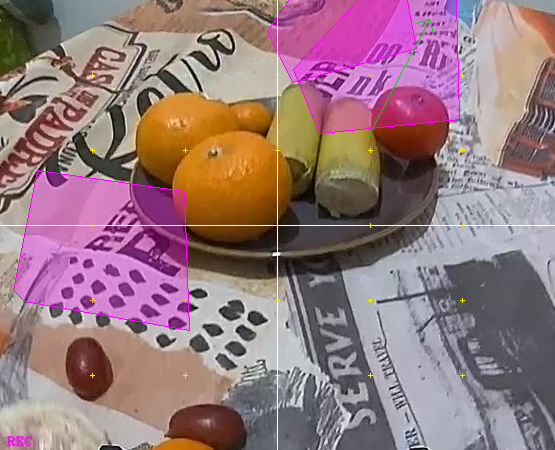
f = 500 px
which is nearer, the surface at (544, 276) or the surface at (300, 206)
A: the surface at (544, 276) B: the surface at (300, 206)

A

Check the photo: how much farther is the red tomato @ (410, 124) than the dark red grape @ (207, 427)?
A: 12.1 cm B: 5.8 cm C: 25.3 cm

A

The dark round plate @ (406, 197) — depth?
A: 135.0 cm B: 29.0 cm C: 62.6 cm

B

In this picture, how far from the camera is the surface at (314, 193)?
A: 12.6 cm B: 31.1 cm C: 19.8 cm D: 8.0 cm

B

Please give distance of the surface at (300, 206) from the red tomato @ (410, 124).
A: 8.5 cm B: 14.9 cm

A

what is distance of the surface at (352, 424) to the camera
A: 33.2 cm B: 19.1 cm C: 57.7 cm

B

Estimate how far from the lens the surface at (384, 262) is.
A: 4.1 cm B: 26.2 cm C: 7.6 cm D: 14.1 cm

B

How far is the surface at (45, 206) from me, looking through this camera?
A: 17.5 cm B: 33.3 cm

B

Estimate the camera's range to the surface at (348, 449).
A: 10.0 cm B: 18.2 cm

B

